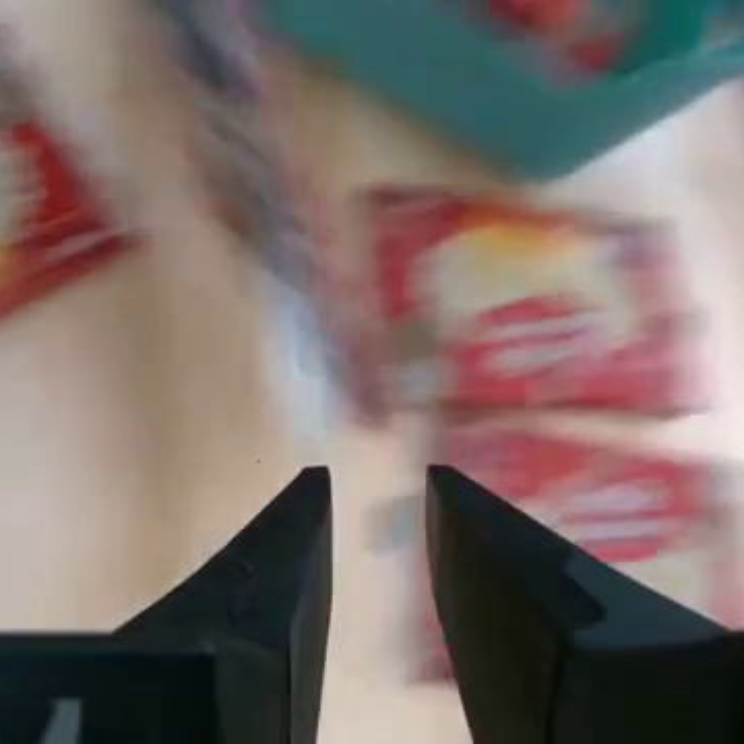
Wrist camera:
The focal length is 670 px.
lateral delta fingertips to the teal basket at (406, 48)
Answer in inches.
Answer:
The left-right offset of the teal basket at (406, 48) with respect to the end effector is 1.0in right.
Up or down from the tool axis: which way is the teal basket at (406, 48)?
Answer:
In the gripper frame, pointing straight at the teal basket at (406, 48) requires the gripper to move up.
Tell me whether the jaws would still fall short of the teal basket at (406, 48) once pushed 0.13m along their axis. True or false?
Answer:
True
